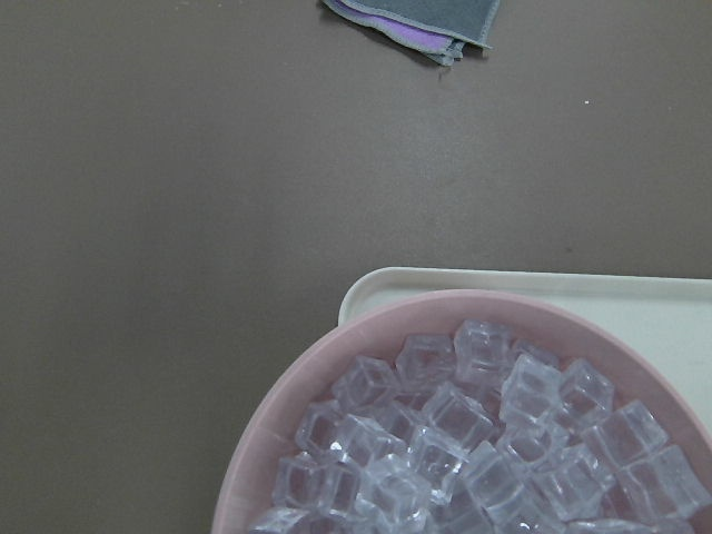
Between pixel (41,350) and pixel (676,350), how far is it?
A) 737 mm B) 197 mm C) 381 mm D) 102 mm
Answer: C) 381 mm
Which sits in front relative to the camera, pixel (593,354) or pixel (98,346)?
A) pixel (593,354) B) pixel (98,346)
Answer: A) pixel (593,354)
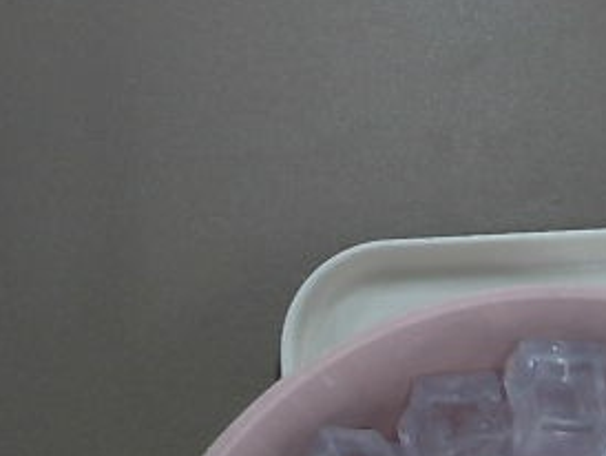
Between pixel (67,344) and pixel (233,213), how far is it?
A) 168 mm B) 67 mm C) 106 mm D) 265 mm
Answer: B) 67 mm
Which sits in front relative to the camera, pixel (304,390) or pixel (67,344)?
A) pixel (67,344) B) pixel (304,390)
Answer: B) pixel (304,390)
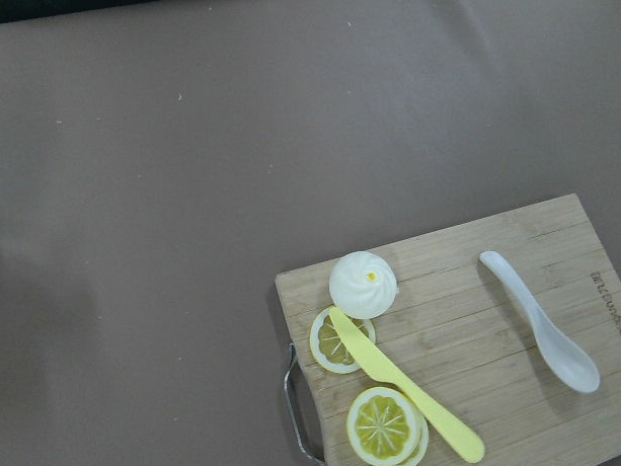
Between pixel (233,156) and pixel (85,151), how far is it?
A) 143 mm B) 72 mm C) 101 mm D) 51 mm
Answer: A) 143 mm
